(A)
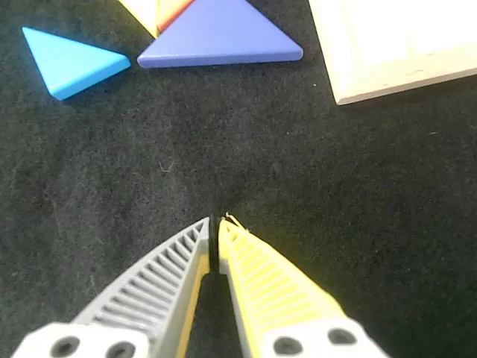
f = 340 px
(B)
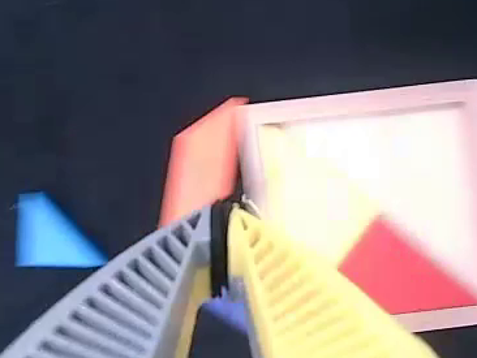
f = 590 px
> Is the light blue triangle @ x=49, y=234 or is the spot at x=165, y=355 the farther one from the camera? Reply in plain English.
Between the light blue triangle @ x=49, y=234 and the spot at x=165, y=355, the more distant from the lens is the light blue triangle @ x=49, y=234.
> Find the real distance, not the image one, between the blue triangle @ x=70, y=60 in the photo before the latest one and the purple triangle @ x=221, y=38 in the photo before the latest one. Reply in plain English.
Measured point to point, the blue triangle @ x=70, y=60 in the photo before the latest one and the purple triangle @ x=221, y=38 in the photo before the latest one are 6.3 centimetres apart.
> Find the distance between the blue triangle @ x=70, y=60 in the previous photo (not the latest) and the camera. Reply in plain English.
Looking through the camera, the blue triangle @ x=70, y=60 in the previous photo (not the latest) is about 14.1 centimetres away.
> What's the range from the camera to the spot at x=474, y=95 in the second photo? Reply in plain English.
From where the picture was taken, the spot at x=474, y=95 in the second photo is about 29.2 centimetres away.
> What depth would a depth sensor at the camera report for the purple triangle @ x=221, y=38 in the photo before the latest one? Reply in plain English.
In camera coordinates, the purple triangle @ x=221, y=38 in the photo before the latest one has a depth of 13.4 centimetres.
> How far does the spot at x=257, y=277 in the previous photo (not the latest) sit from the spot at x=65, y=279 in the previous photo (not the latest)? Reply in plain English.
As the crow flies, the spot at x=65, y=279 in the previous photo (not the latest) to the spot at x=257, y=277 in the previous photo (not the latest) is 8.5 centimetres.
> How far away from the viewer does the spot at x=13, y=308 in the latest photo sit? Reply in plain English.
The spot at x=13, y=308 in the latest photo has a depth from the camera of 29.7 centimetres.
